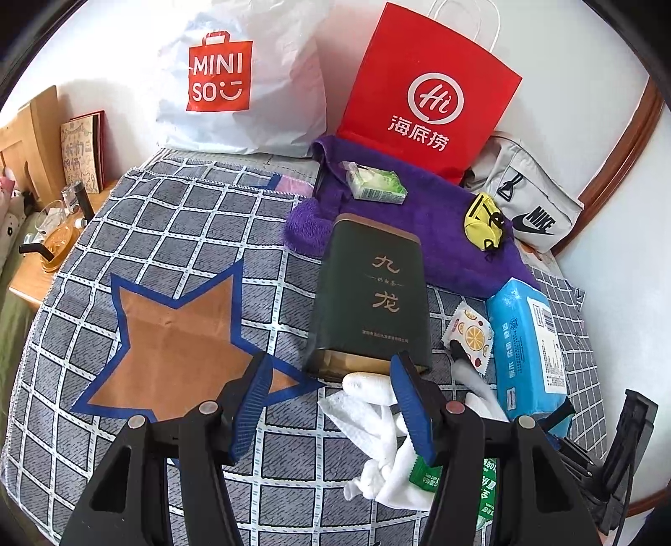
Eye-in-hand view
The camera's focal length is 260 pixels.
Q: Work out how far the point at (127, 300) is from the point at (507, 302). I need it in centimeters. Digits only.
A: 38.4
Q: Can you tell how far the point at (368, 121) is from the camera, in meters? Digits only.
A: 0.318
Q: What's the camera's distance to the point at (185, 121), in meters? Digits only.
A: 0.243
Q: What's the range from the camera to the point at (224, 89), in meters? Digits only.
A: 0.202
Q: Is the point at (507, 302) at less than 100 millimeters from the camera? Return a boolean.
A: False
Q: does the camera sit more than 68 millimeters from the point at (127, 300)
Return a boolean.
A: True
